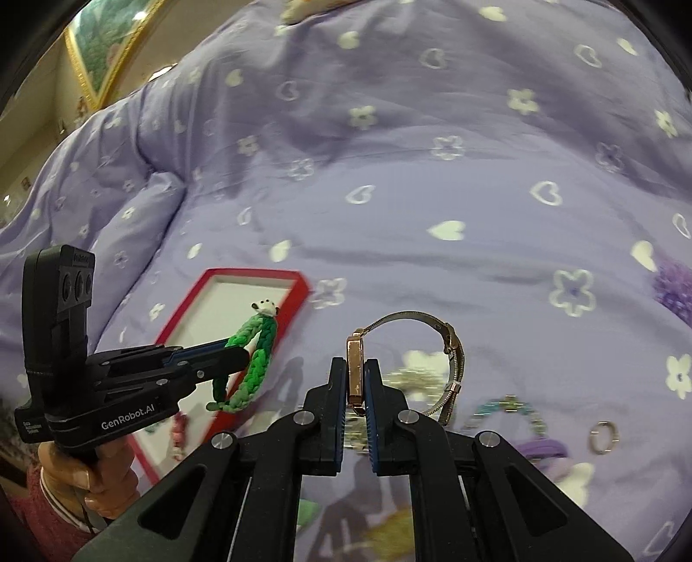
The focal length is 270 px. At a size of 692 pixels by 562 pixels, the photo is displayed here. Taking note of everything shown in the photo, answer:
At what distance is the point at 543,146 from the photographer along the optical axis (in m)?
0.244

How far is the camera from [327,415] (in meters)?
0.084

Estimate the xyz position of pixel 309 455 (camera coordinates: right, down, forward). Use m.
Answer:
(-0.012, 0.047, 0.069)

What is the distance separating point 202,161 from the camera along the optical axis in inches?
20.53

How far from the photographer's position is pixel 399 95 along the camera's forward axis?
1.036ft

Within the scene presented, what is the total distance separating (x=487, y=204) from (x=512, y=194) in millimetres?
40

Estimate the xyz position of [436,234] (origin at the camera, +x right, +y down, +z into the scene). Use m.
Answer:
(0.089, -0.064, 0.265)

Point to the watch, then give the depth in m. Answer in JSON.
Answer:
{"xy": [355, 371], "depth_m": 0.116}

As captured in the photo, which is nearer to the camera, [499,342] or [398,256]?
[499,342]

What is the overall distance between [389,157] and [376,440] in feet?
1.251

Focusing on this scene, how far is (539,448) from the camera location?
0.365 ft

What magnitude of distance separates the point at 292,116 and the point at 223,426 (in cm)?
46.5

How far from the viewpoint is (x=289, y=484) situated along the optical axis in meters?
0.054

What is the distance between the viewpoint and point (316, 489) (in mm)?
158

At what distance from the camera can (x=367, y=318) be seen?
24.7 cm

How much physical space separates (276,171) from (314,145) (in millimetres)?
90

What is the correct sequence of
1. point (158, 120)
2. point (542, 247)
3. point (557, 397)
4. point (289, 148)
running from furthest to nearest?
point (158, 120)
point (289, 148)
point (542, 247)
point (557, 397)

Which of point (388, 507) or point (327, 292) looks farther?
point (327, 292)
